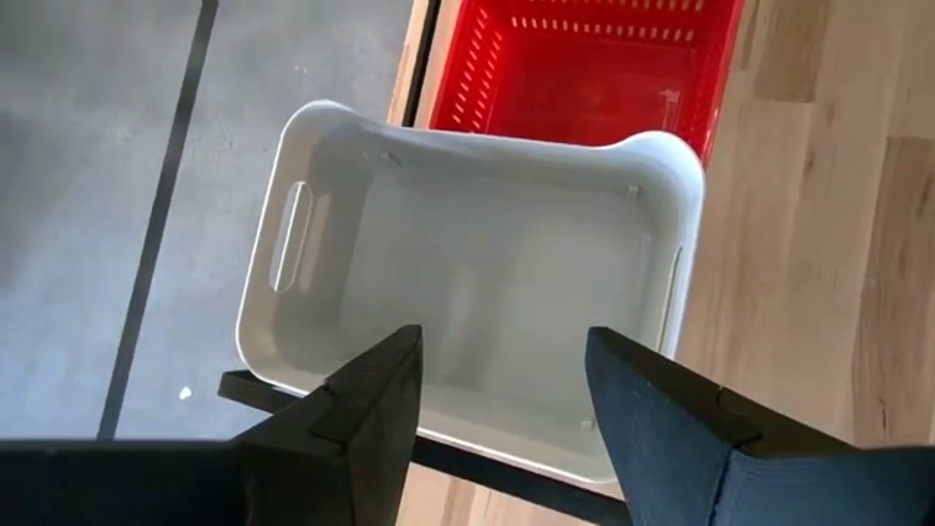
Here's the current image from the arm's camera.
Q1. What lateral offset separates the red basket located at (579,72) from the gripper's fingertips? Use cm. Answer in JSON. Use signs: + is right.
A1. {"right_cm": 6.7}

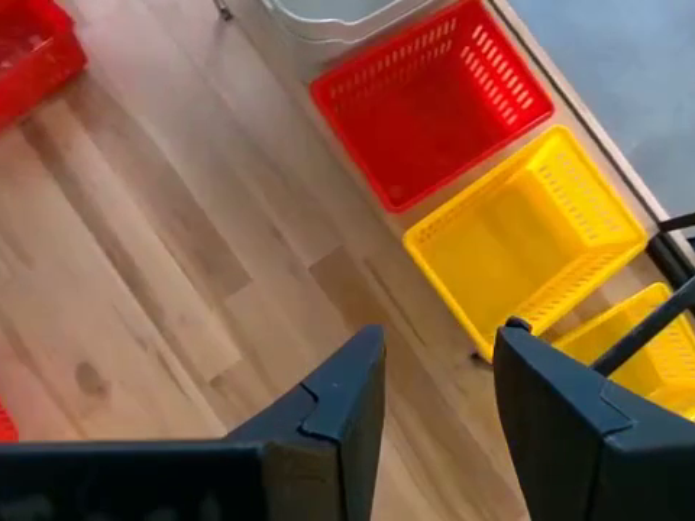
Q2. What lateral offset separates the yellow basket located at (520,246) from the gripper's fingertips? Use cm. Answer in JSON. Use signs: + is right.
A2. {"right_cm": 9.1}

